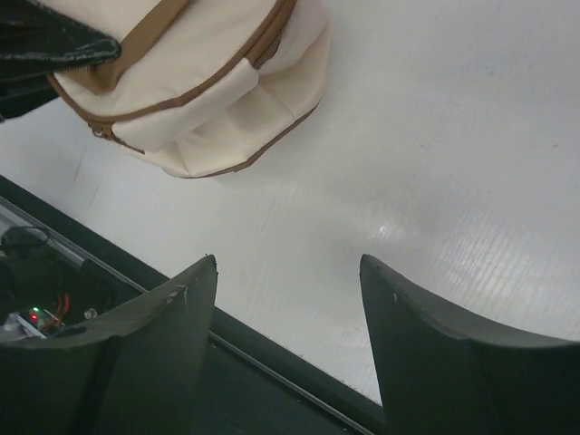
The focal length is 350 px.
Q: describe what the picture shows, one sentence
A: A cream bag with brown trim sits at the upper left of a white tabletop with a black ridged gripper-like part over it, while two dark gripper fingers frame the bottom of the view.
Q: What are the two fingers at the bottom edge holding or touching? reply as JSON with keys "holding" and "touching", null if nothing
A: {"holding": null, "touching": null}
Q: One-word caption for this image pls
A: Bag
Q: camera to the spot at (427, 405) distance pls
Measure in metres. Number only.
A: 0.078
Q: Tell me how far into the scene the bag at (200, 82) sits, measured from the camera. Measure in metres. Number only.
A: 0.186
